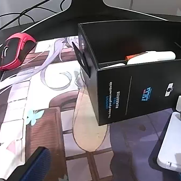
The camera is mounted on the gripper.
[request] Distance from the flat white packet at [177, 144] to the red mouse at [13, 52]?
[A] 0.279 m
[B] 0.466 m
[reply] A
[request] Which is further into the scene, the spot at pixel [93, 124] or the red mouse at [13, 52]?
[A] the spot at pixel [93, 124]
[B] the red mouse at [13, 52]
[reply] B
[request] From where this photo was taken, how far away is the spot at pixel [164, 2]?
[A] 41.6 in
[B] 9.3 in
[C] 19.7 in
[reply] C
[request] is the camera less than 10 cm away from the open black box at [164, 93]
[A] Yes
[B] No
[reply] B
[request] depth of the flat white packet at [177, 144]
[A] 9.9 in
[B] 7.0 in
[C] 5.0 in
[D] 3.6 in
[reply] C
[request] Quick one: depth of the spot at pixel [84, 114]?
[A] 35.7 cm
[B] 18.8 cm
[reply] B
